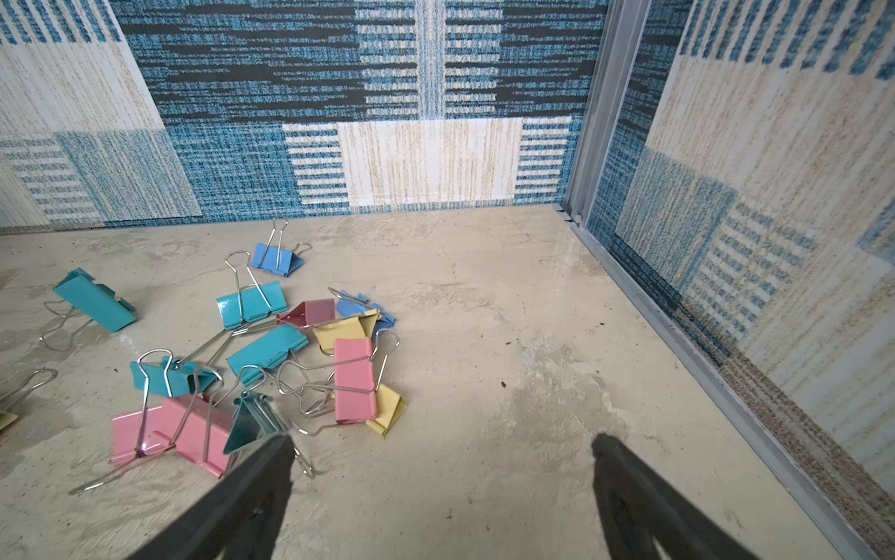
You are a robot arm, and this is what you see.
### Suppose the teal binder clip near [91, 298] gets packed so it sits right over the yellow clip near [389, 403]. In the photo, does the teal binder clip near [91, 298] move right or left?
right

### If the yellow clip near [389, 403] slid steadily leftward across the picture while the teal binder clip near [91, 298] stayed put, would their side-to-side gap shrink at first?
yes

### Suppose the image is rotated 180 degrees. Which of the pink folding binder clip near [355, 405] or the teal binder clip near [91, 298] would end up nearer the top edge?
the pink folding binder clip

